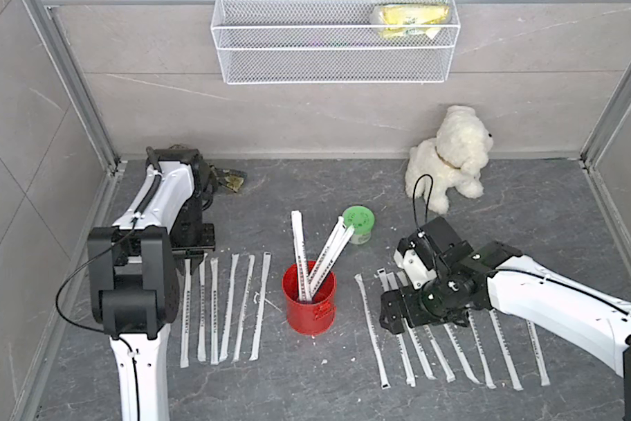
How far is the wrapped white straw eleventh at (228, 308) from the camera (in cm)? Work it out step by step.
Opposite edges: (223, 362), (234, 254)
Physical size ≈ 22.1 cm
Size in pixels = √((234 − 223)² + (362 − 254)²) = 109 px
Focal length ≈ 500 px
Depth = focal length × physical size / size in pixels = 500 × 22.1 / 109 = 101.4 cm
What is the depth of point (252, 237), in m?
1.08
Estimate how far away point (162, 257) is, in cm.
60.8
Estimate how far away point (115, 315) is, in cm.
61.7
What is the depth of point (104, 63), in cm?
106.4
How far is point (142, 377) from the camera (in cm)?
62.9
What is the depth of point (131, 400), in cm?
63.4
